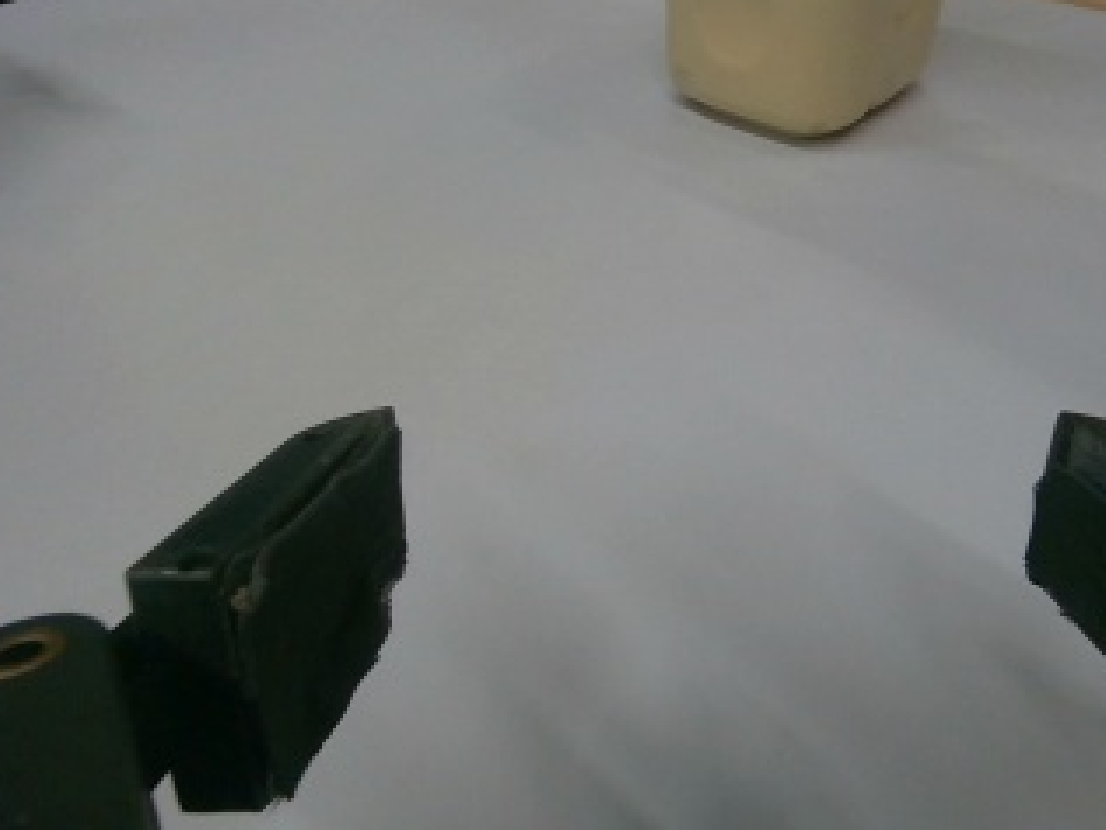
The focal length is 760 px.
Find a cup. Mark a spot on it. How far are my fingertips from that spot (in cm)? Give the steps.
Where the fingertips would meet: pixel (699, 453), depth: about 11.2 cm
Cup: pixel (803, 50), depth: about 24.7 cm
Ahead = object depth - fingertip depth = 24.7 - 11.2 = 13.5 cm
Right of the fingertips: about 4.5 cm
Down from the fingertips: about -12.3 cm
Distance = sqrt(ahead^2 + right^2 + down^2) = sqrt(13.5^2 + 4.5^2 + (-12.3)^2) = 18.8 cm
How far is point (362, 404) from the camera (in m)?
0.198
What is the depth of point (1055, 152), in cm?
26.0
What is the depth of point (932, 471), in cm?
17.1
